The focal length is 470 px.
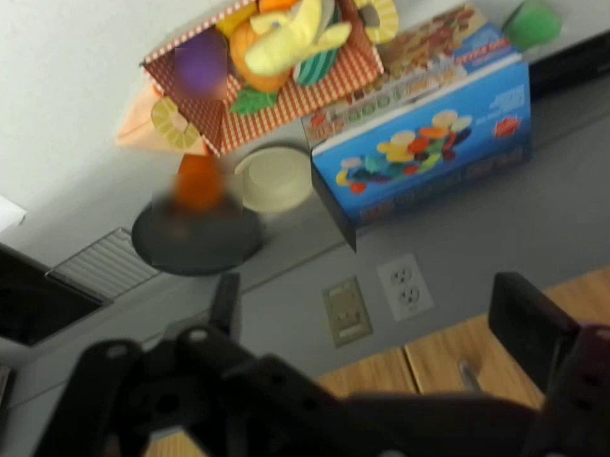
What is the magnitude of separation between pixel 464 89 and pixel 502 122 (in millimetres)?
99

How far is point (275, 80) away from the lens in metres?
0.638

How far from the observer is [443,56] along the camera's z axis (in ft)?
2.092

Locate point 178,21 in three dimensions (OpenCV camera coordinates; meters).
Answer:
(-0.177, -0.290, 0.642)

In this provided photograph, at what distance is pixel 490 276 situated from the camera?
29.36 inches

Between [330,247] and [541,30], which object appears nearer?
[541,30]

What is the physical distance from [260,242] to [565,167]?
0.581 m

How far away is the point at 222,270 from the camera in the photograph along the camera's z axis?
3.404 ft

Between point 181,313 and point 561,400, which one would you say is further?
point 181,313

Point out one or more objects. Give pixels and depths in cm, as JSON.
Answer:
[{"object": "blurred handle", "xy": [469, 376], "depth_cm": 30.7}]

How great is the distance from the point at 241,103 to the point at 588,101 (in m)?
0.583

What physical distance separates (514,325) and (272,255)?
33.91 inches

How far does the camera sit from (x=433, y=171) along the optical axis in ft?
2.340

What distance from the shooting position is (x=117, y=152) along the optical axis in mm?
791

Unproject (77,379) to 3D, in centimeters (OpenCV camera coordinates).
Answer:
(-4.8, 3.2, 9.6)

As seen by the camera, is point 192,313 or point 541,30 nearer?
point 541,30

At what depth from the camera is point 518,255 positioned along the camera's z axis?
2.433 feet

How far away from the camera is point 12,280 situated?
99.8cm
